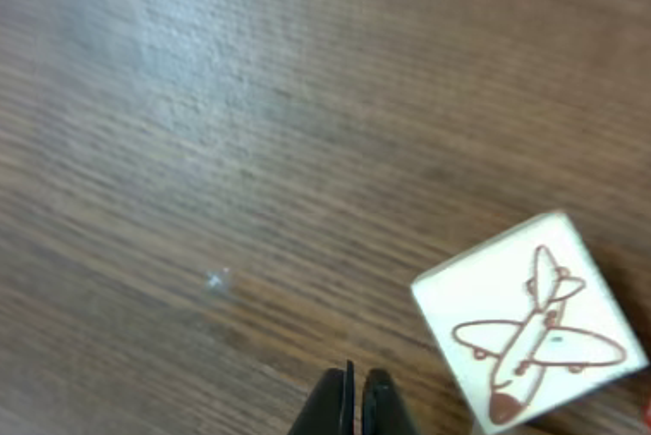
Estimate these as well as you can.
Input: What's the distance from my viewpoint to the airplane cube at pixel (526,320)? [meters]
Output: roughly 0.095 meters
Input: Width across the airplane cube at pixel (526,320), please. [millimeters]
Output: roughly 30 millimeters
